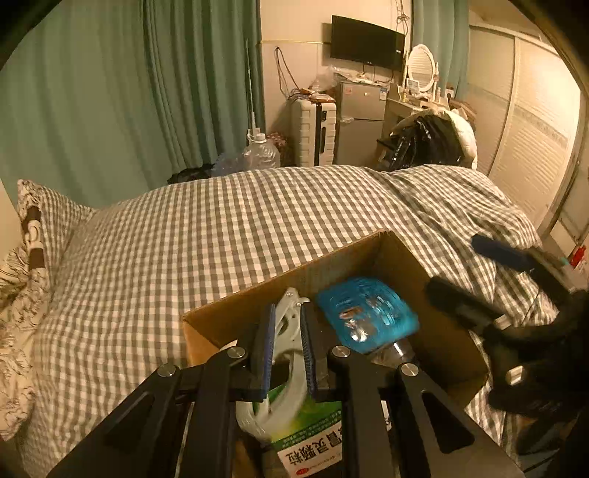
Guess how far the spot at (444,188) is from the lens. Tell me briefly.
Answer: Approximately 18 in.
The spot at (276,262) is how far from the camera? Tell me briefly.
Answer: About 13 in from the camera.
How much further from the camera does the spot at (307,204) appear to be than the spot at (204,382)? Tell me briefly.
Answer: The spot at (307,204) is farther by 13 in.
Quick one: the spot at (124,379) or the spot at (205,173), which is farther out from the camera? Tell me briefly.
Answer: the spot at (205,173)
